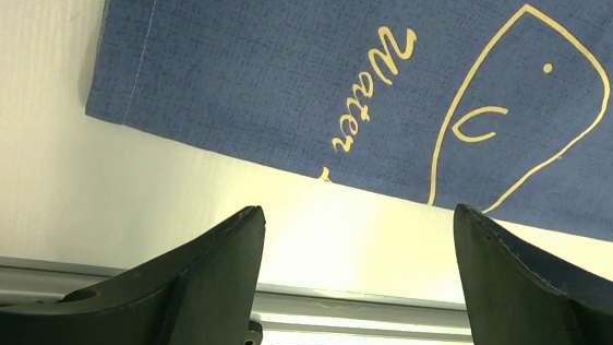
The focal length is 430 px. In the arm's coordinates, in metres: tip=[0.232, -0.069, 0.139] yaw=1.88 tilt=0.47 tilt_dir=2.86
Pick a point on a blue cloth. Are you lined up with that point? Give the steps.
Blue cloth: at (488, 54)
Spot straight below the gripper: (303, 98)
Offset right in the image ≈ 0.119 m
Offset up in the image ≈ 0.019 m
Image right, in the arm's axes = (cos(yaw), sin(yaw)) = (cos(1.88), sin(1.88)) = (-0.304, 0.953)
Image up, in the arm's axes = (-sin(yaw), cos(yaw)) = (-0.953, -0.304)
Move = offset right × image right + offset up × image up = 0.119 × (-0.304, 0.953) + 0.019 × (-0.953, -0.304) = (-0.054, 0.108) m
Target = tip + move = (0.232, -0.069) + (-0.054, 0.108) = (0.178, 0.039) m
Length of the move = √((-0.054)² + 0.108²) = 0.121 m
Lined up (within 0.02 m)? 0.121 ≥ 0.02, so no
